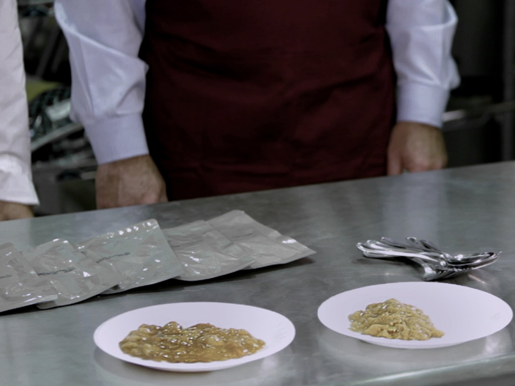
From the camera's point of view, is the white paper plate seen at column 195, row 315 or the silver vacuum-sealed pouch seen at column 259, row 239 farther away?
silver vacuum-sealed pouch
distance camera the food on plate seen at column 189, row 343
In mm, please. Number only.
1281
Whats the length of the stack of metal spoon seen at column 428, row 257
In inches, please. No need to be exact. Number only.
7
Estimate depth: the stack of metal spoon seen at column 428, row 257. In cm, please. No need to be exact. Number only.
152
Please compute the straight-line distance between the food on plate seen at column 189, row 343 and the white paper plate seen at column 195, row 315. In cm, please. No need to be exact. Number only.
9
